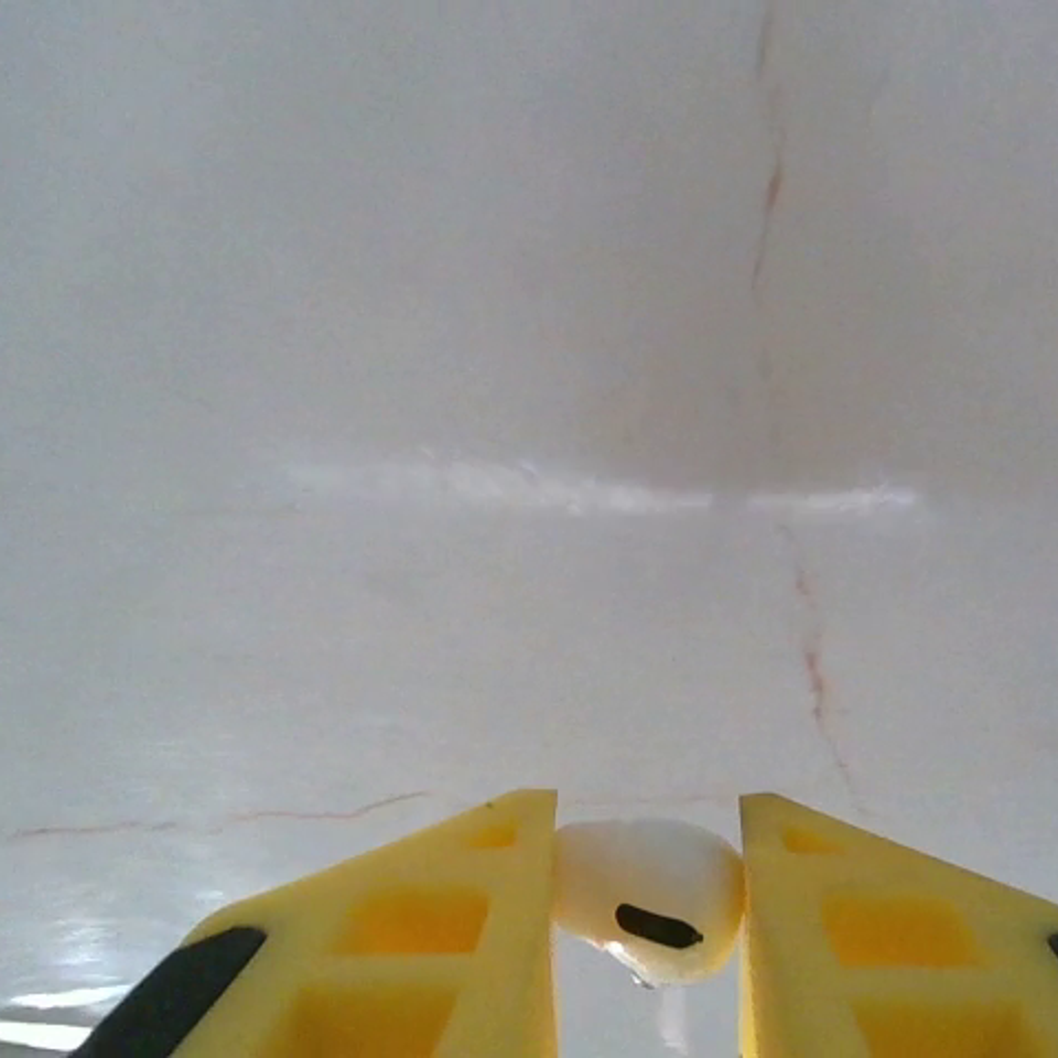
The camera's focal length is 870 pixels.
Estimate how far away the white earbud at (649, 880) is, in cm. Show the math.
Real size ~ 1.7 cm
Edge pixels: (649, 818), (649, 986)
Apparent size = 986 - 818 = 168 px
Depth = focal length * real size / apparent size = 870 * 1.7 / 168 = 8.8 cm
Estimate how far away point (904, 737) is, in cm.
14.4
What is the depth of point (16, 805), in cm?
17.8
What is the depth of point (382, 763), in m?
0.16
